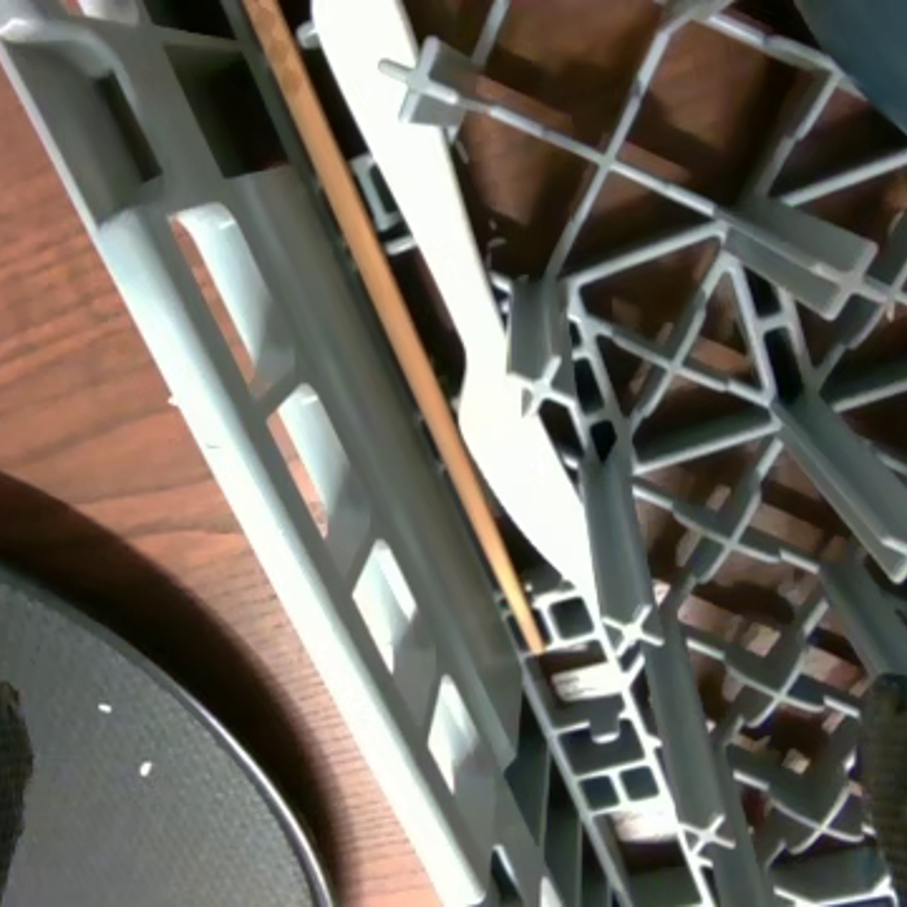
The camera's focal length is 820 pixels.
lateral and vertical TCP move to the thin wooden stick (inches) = 1.6 left, 3.0 up
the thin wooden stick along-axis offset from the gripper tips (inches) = 5.7
